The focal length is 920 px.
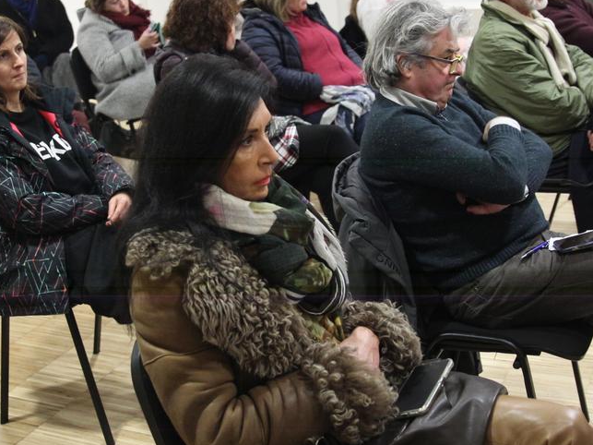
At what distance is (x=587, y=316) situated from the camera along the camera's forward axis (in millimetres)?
2140

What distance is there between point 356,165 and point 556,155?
123cm

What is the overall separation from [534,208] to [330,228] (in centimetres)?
68

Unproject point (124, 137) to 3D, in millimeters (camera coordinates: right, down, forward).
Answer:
(-861, -425, 4560)

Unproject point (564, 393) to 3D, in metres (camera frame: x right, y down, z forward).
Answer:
(0.78, 0.49, 2.75)

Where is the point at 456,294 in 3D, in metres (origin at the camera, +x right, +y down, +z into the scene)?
(0.37, 0.17, 2.18)

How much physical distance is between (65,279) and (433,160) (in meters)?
1.15

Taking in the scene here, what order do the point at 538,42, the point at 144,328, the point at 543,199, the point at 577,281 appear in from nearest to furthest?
the point at 144,328 → the point at 577,281 → the point at 538,42 → the point at 543,199

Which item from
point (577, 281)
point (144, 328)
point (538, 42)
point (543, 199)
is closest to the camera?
point (144, 328)

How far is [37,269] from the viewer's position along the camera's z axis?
2.61 metres

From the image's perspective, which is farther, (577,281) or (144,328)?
(577,281)

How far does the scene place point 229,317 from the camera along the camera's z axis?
1.41 metres

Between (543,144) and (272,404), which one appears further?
(543,144)

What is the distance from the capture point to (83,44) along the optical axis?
4467 mm

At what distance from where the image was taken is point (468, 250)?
2.18m

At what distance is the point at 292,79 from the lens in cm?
388

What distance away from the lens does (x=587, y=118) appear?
3165mm

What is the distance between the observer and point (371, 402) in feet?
4.99

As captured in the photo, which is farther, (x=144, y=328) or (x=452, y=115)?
(x=452, y=115)

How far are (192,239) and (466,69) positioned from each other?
200 cm

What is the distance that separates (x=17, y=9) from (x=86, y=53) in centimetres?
119

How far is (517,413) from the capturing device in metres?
1.56

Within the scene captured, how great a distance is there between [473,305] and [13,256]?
132cm
